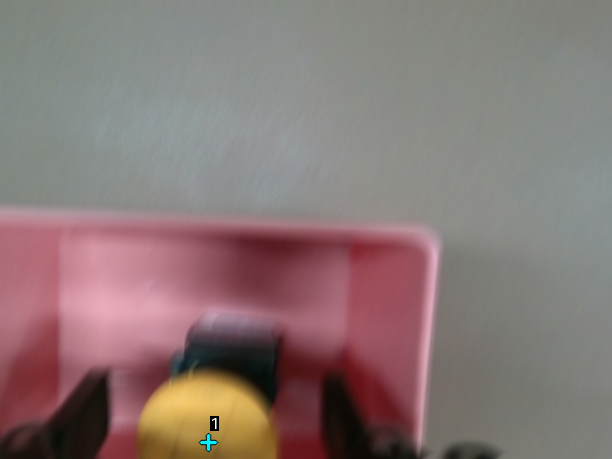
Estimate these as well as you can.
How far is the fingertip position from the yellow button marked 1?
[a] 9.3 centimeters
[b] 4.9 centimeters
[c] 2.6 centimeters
[b]
